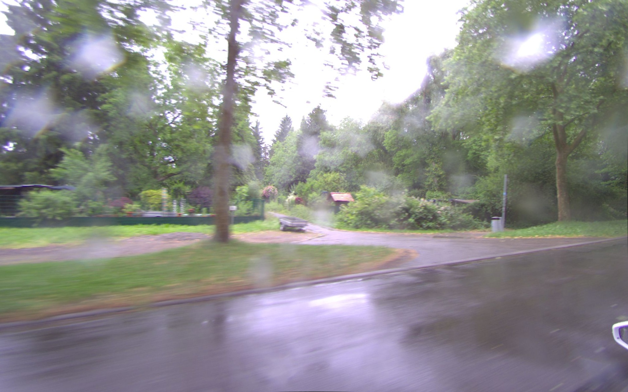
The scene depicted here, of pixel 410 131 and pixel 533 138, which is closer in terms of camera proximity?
pixel 533 138

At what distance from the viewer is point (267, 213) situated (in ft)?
90.7

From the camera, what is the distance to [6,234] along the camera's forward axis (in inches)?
583

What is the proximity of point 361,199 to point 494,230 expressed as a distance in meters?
9.96

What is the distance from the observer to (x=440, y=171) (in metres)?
47.6

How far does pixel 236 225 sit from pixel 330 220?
26.1 feet

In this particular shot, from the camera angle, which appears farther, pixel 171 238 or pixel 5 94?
pixel 5 94

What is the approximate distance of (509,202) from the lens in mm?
27339

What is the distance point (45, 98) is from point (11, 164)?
238 inches

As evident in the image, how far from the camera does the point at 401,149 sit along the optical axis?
164 feet

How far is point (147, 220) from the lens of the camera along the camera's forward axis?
21455mm

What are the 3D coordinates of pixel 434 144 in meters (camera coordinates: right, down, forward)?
(16.97, -7.37, 46.12)

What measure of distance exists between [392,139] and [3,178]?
47519 millimetres

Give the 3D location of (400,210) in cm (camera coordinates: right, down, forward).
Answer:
(593, 81, 2265)

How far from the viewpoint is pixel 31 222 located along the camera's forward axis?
18.9 meters

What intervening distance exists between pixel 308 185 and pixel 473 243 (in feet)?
87.0

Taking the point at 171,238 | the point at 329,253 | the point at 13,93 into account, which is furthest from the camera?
the point at 13,93

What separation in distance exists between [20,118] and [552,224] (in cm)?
3614

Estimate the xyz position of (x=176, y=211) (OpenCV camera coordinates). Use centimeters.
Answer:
(-1123, 103, 2575)

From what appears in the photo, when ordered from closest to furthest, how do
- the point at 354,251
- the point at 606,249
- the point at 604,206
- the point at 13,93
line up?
the point at 354,251, the point at 606,249, the point at 13,93, the point at 604,206

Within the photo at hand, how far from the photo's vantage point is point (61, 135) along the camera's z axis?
1091 inches

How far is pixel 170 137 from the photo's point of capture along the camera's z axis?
31.7 m
